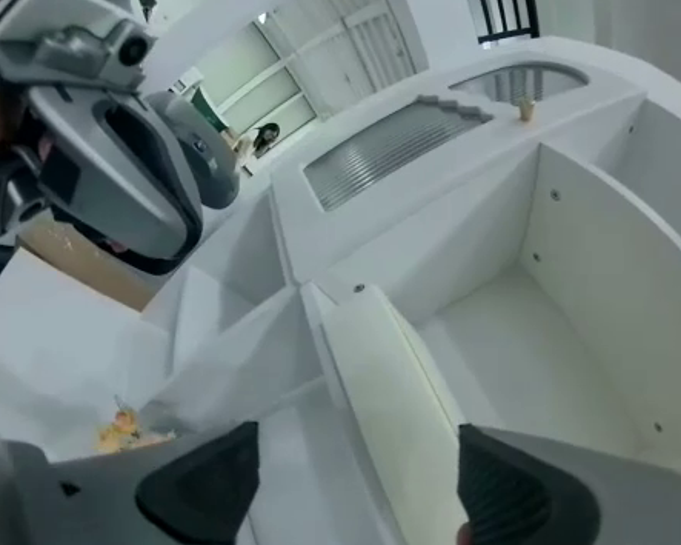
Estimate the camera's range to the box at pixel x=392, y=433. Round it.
From the lens, the box at pixel x=392, y=433 is about 12 centimeters away.
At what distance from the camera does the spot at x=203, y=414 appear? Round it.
The spot at x=203, y=414 lies at roughly 39 centimeters from the camera.
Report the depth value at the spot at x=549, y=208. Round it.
Relative to the camera, the spot at x=549, y=208 sits at a depth of 24 centimeters.
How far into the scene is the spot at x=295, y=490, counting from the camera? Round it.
The depth of the spot at x=295, y=490 is 33 centimeters.
